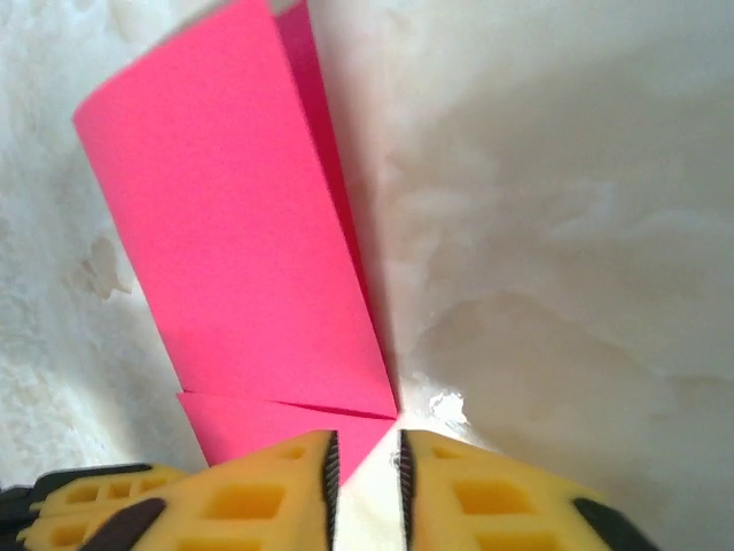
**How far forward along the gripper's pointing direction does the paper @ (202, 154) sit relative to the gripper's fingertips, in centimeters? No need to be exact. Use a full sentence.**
Moving straight along its axis, the tool tip reaches the level of the paper @ (202, 154) after 5 cm.

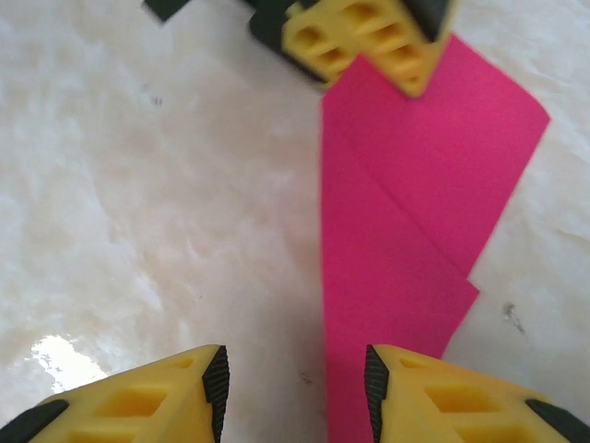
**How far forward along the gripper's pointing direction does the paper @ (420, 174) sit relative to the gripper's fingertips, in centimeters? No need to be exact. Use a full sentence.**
Moving straight along its axis, the tool tip reaches the level of the paper @ (420, 174) after 8 cm.

